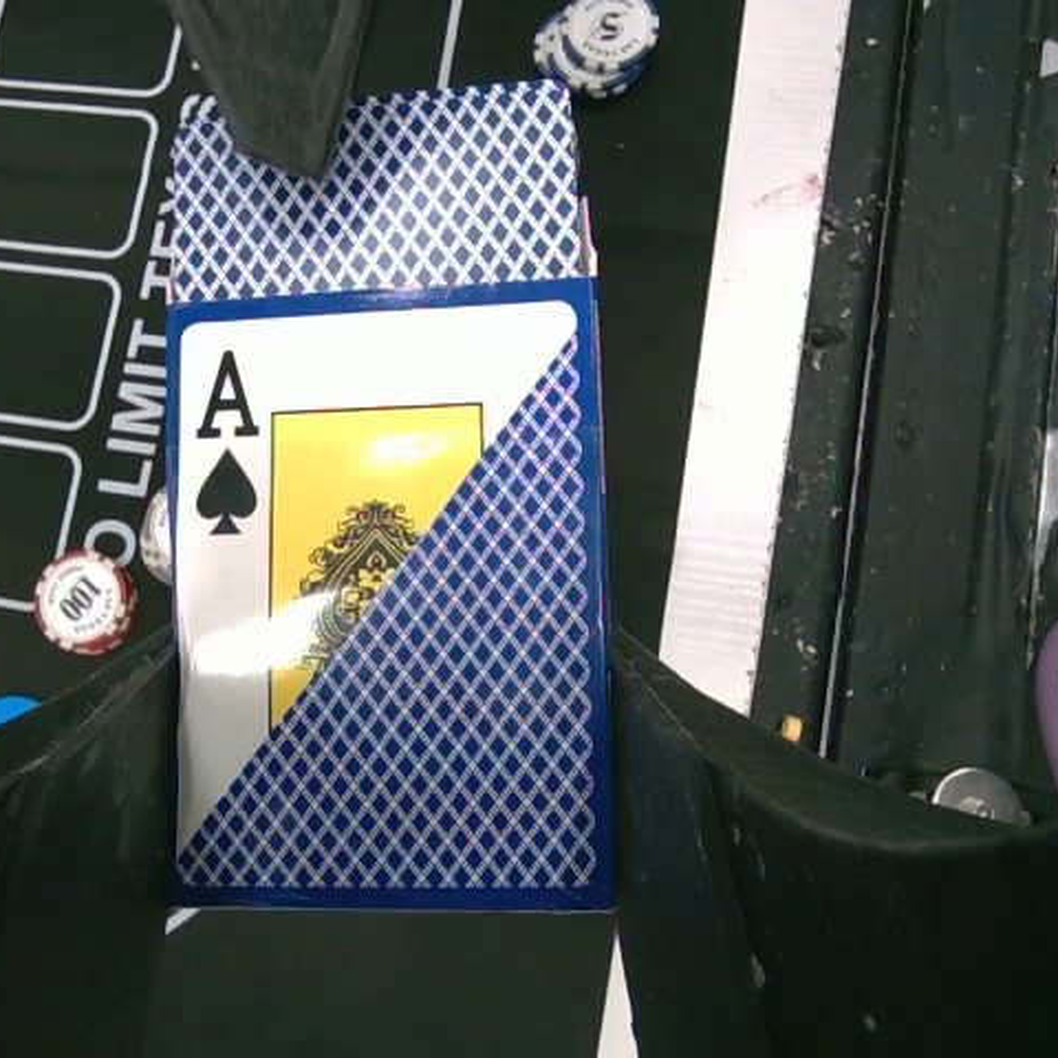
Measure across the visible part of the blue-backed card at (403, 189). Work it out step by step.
Physical size ~ 6.3 cm
Edge pixels: (172, 203), (577, 179)
Size in the image = sqrt((577 - 172)**2 + (203 - 179)**2) = 406 px
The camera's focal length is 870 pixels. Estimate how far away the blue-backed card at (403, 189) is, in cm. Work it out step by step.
Depth = focal length * physical size / size in the image = 870 * 6.3 / 406 = 13.5 cm
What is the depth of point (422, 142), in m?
0.133
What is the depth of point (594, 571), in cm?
12.1
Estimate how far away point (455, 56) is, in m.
0.375
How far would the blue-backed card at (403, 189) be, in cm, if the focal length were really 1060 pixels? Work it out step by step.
Depth = focal length * physical size / size in the image = 1060 * 6.3 / 406 = 16.4 cm
